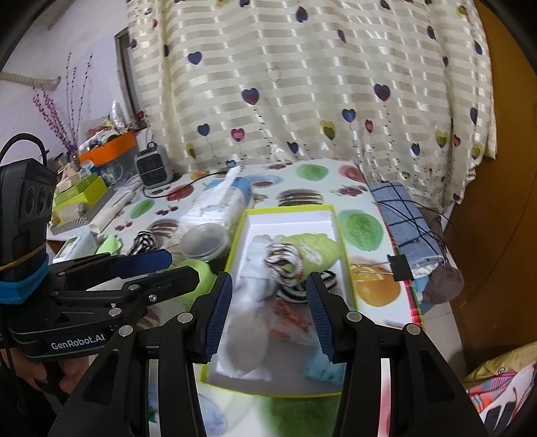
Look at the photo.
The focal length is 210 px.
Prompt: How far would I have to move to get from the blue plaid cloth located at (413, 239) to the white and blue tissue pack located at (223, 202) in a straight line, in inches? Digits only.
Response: 21.9

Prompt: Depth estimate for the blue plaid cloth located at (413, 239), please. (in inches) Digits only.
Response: 20.2

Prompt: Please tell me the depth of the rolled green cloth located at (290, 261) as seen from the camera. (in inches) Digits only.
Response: 7.9

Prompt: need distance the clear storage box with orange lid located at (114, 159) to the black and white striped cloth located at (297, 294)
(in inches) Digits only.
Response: 35.1

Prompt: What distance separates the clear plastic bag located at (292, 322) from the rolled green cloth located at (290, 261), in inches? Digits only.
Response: 2.4

